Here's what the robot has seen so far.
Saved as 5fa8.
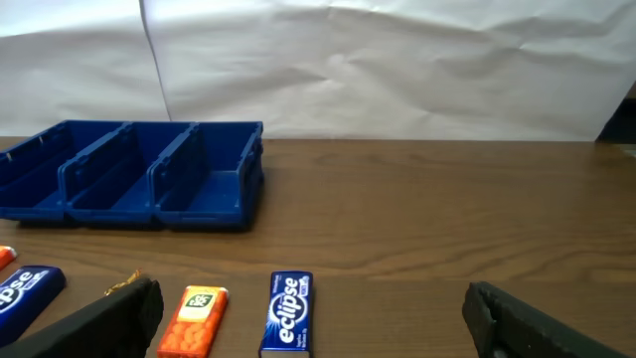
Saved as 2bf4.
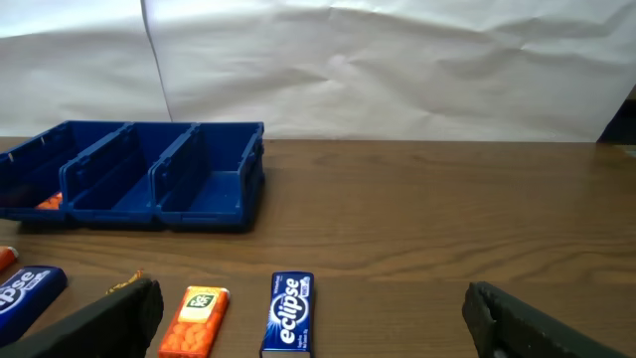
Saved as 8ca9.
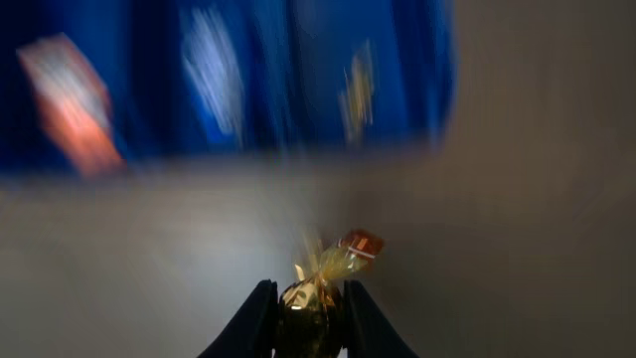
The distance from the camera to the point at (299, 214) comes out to 25 cm.
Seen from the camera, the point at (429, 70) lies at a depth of 25 cm.
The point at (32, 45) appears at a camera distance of 23 cm.
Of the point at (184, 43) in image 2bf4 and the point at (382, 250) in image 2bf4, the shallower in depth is the point at (382, 250) in image 2bf4.
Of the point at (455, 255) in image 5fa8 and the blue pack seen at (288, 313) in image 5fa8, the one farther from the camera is the point at (455, 255) in image 5fa8.
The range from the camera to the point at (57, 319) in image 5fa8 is 28 cm.
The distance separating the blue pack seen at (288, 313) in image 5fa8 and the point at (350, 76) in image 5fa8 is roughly 39 cm.
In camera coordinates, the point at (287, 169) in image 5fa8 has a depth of 51 cm.
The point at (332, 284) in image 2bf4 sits 31 cm from the camera.
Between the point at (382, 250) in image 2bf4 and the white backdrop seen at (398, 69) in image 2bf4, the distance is 31 cm.
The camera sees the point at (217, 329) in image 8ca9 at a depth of 24 cm.
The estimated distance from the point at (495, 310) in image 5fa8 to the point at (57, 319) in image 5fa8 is 34 cm.
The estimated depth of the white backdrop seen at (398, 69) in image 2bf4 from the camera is 52 cm.
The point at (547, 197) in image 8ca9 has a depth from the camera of 24 cm.
